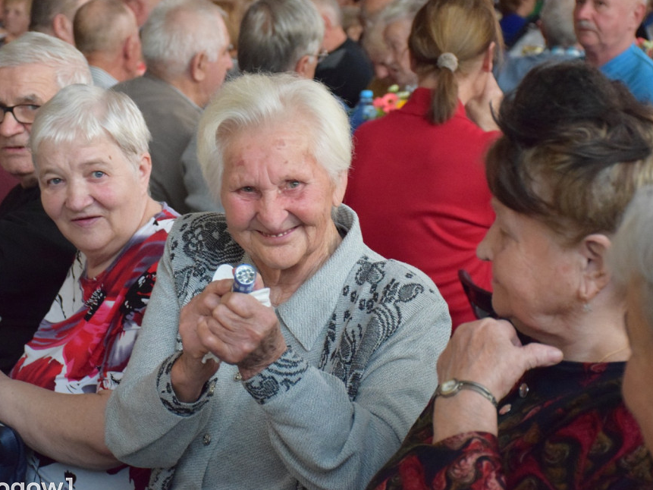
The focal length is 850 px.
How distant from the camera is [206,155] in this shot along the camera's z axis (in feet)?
6.62

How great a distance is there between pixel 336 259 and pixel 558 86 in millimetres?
677

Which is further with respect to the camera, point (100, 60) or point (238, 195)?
point (100, 60)

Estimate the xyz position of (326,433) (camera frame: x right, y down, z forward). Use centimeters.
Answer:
(0, 35, 160)

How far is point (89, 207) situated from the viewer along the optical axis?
2321mm

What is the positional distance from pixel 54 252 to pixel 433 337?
1.32m

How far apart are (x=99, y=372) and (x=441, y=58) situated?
169 cm

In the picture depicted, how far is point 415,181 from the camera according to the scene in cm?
297

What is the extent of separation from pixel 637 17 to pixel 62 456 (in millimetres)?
3528

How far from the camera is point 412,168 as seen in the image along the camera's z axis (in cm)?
298

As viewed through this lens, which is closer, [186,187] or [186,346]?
[186,346]

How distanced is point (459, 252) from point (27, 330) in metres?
1.47

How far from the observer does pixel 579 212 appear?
4.53 feet

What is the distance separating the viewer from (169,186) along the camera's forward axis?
368 cm

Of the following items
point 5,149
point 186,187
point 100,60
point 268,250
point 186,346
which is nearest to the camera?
point 186,346

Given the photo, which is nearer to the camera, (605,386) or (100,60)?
(605,386)

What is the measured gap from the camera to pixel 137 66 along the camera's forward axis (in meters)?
4.89

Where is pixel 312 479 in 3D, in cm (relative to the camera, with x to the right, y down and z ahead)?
(-3, 45, 164)

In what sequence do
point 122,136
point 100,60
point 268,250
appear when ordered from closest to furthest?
point 268,250 < point 122,136 < point 100,60

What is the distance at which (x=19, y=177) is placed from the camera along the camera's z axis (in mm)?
2932

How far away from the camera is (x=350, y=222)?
2077 millimetres

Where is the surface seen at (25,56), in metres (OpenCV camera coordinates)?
(-1.05, -0.66, 2.95)

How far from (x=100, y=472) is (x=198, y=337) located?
0.70 m
